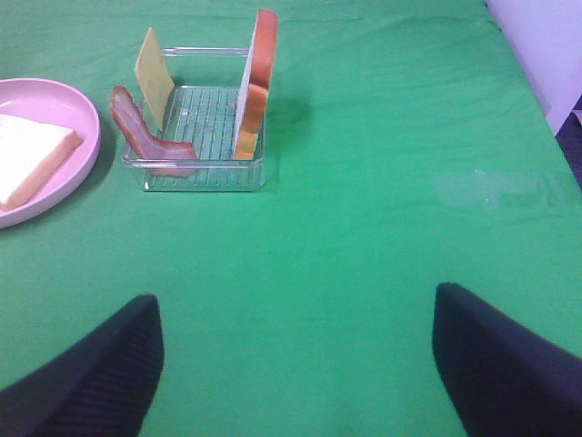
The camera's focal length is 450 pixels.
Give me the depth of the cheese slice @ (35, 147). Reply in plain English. Roughly 18.2in from the viewpoint.
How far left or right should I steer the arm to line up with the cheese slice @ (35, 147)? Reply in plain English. Looks like 9.8in to the left.
